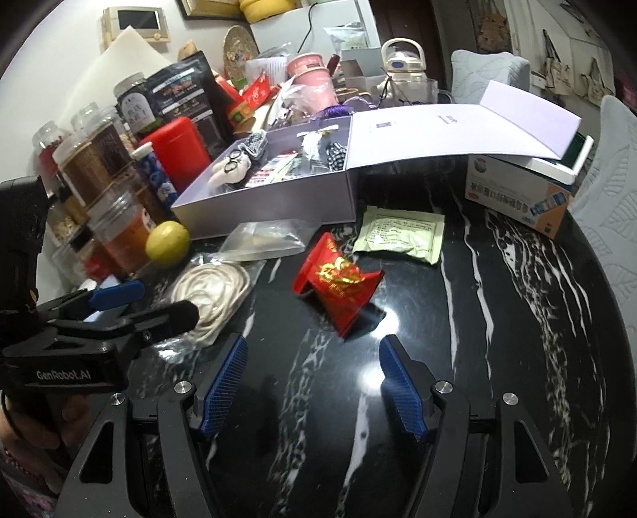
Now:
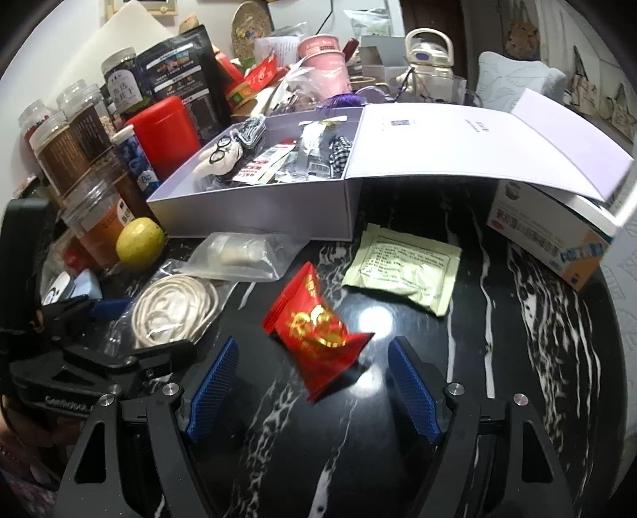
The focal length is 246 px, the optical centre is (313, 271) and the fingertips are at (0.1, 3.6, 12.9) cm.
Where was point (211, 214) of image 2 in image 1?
[232, 212]
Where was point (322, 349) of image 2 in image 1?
[347, 286]
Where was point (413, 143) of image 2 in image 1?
[397, 138]
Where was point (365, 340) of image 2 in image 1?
[378, 279]
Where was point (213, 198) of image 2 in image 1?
[234, 197]
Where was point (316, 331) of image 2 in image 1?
[340, 274]
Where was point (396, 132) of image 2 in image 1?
[381, 132]
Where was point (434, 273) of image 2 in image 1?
[424, 234]
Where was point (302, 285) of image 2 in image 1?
[324, 247]
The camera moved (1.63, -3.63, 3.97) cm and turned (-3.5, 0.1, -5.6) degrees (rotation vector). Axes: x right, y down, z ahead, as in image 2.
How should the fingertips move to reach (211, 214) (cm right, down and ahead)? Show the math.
In image 1: (232, 212)
Lens distortion: too large to triangulate
Estimated depth ≈ 21.4 cm
Right of the camera ≈ -9.7 cm
Down from the camera ≈ -5.4 cm
Offset = (right, down, depth) - fingertips = (-9.7, -5.4, 21.4) - (0.1, 3.6, 12.9) = (-9.8, -9.0, 8.5) cm
If I closed now, would that point be between the fingertips? no
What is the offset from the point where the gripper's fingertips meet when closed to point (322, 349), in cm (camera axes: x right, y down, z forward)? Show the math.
In image 1: (347, 286)
Lens distortion: small
Without the rotation = (347, 286) rotated by (3.5, -0.1, 5.6) degrees = (346, 274)
Parallax in y = 274 - 349 = -75 px
Pixels from centre = 274 - 271 = 3 px
Depth = (focal length * move down - pixels from centre * move ahead) / parallax = (246 * (-3.63) - 3 * 3.97) / (-75) = (-892.98 - 11.91) / (-75) = -904.89 / (-75) = 12.1 cm
Right of the camera ≈ 0.5 cm
Down from the camera ≈ 4.0 cm
Offset = (right, down, depth) - fingertips = (0.5, 4.0, 12.1) - (0.1, 3.6, 12.9) = (0.4, 0.4, -0.8) cm
If I closed now, would that point be between the fingertips? yes
